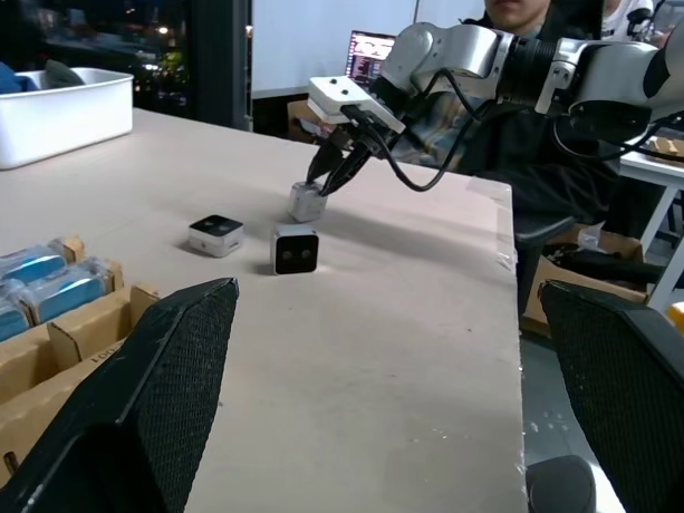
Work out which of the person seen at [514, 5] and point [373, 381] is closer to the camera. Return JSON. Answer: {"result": "point [373, 381]"}
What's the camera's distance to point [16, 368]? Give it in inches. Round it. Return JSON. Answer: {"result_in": 9}
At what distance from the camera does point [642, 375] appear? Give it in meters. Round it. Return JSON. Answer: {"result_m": 0.06}
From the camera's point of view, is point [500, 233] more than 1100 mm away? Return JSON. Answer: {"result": false}
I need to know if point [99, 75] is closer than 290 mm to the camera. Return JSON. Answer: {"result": false}
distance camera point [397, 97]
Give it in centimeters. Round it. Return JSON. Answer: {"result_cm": 42}
